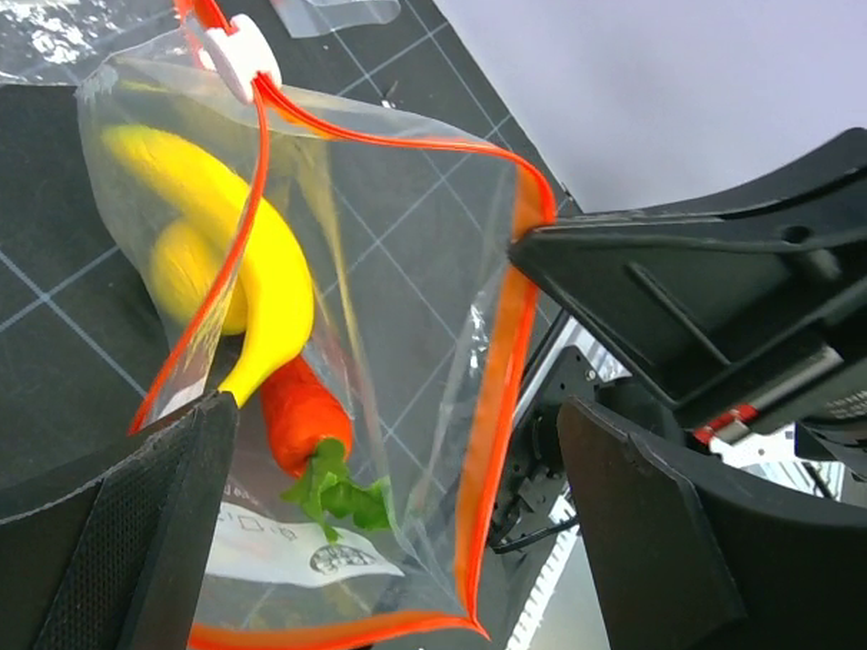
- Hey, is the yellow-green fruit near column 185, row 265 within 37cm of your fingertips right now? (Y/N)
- Y
